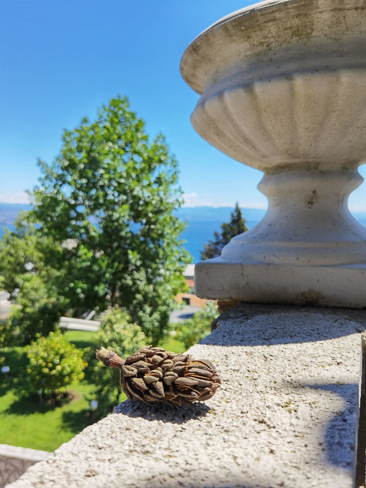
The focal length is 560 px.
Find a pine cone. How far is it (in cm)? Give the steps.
Pixel: (163, 376)
Edge pixels: (97, 357), (219, 385)
Size in pixels = √((219 - 97)² + (385 - 357)²) = 125 px
True size ≈ 10.5 cm
Depth = focal length × true size / size in pixels = 560 × 10.5 / 125 = 47.0 cm
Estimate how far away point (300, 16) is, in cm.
64.7
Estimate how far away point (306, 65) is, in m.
0.653
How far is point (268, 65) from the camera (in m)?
0.674
